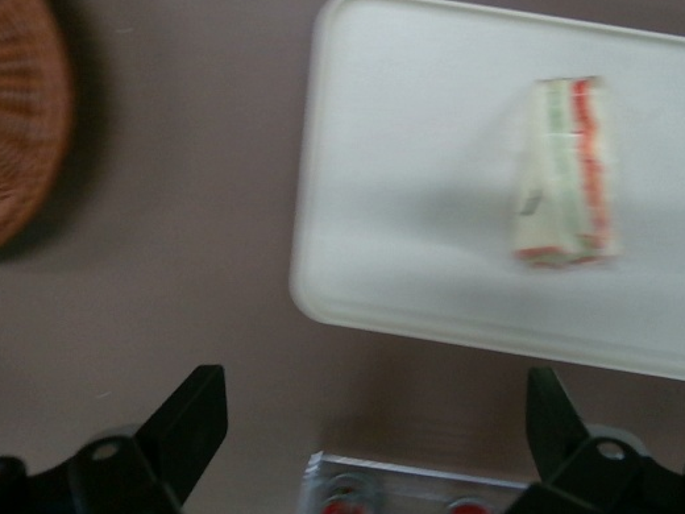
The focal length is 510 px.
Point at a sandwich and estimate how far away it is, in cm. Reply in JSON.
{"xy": [567, 191], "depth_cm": 39.8}
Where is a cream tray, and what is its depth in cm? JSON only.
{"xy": [415, 148], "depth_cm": 39.6}
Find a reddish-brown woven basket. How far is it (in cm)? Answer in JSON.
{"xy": [20, 123], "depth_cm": 39.9}
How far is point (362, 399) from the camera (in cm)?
45.2
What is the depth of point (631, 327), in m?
0.421
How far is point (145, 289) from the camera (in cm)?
44.0
